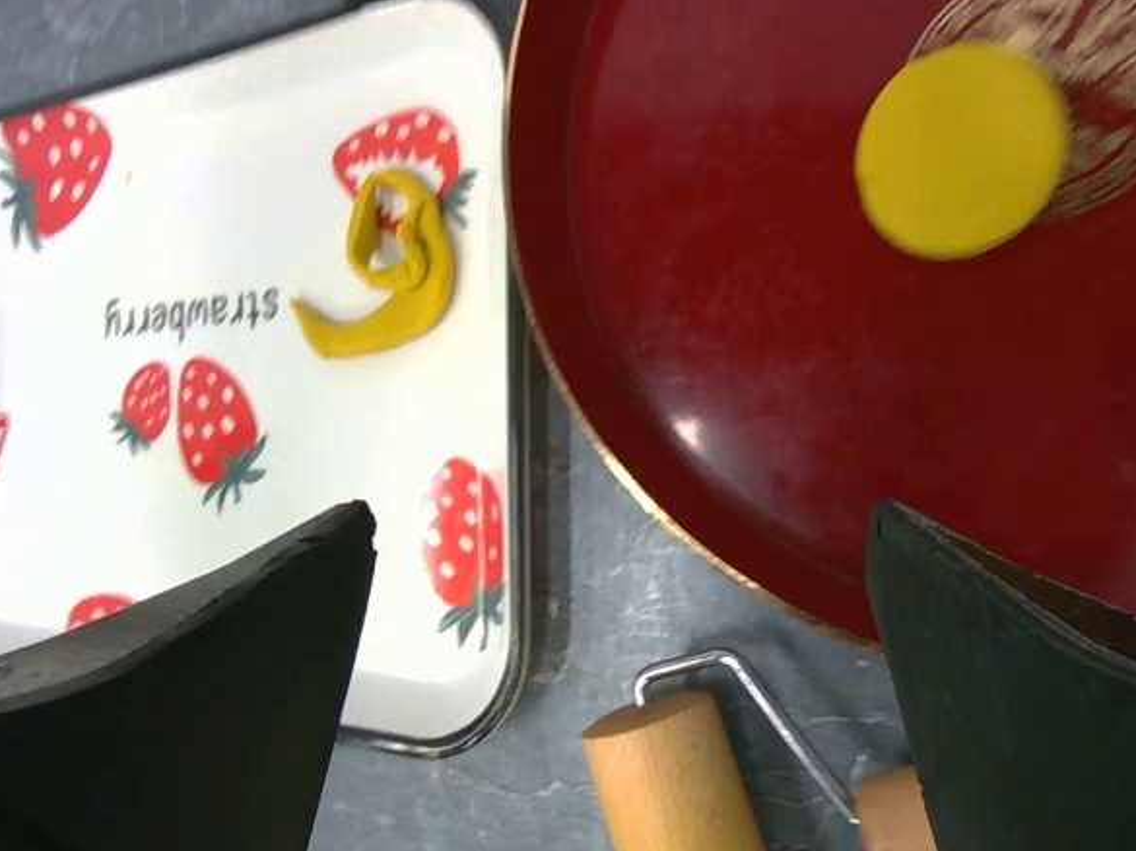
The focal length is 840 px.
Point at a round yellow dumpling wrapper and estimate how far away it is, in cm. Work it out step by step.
Pixel: (964, 136)
Endpoints: (891, 81), (1031, 221)
Size in pixels = √((1031 − 891)² + (221 − 81)²) = 198 px
Physical size ≈ 5.3 cm
Distance from the camera = focal length × physical size ÷ size in pixels = 840 × 5.3 ÷ 198 = 22.5 cm
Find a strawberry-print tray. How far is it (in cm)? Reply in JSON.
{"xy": [152, 430], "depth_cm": 36.1}
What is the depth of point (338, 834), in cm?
31.6
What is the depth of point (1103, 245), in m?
0.211
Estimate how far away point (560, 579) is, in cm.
27.8
